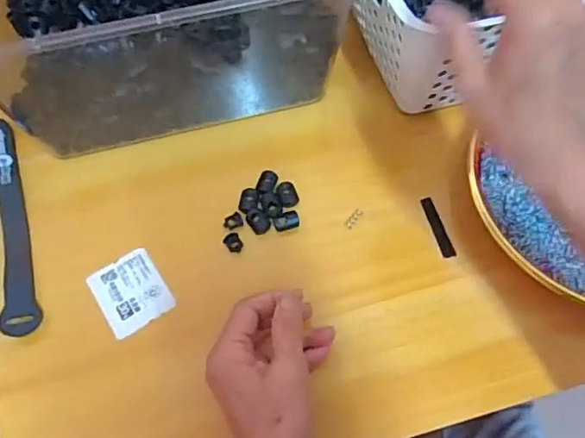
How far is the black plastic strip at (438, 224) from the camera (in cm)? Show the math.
Edge pixels: (423, 198), (450, 257)
Physical size ≈ 5.2 cm
Apparent size = √((450 − 423)² + (257 − 198)²) = 65 px
Focal length ≈ 540 px
Depth = focal length × physical size ÷ apparent size = 540 × 5.2 ÷ 65 = 43.2 cm
